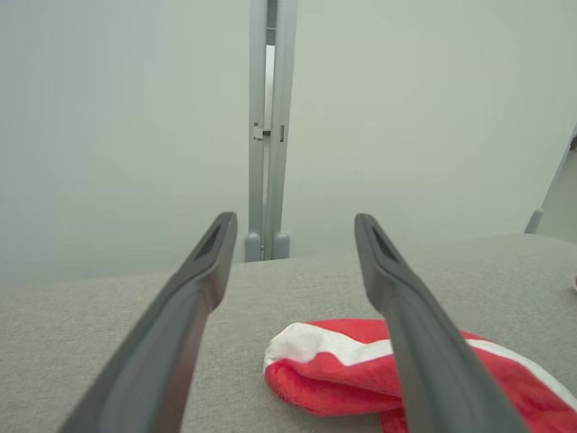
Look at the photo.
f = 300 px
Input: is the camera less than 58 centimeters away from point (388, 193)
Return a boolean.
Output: False
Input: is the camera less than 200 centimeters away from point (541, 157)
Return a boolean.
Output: True
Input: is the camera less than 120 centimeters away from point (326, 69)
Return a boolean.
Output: True
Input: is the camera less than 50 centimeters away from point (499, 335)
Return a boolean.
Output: True
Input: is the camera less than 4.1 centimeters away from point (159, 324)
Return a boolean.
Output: False
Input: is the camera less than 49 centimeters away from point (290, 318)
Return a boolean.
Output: True
